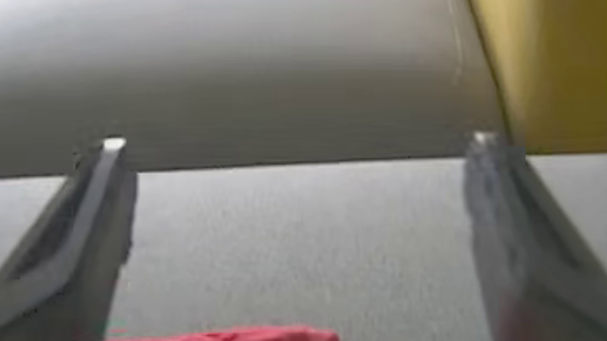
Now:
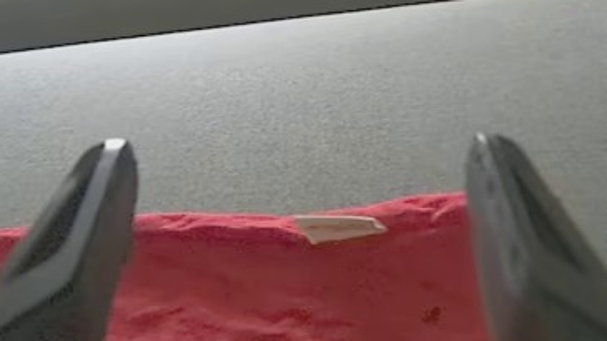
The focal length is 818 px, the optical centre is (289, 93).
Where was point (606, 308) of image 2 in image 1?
on the gripper
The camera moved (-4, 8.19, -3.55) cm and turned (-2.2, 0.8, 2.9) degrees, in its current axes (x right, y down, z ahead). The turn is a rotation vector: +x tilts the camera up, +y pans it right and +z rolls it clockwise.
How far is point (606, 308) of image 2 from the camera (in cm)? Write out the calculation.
Match in image 1: it moves with the camera, so can't triangulate
Depth by eye ~ 7.9 cm
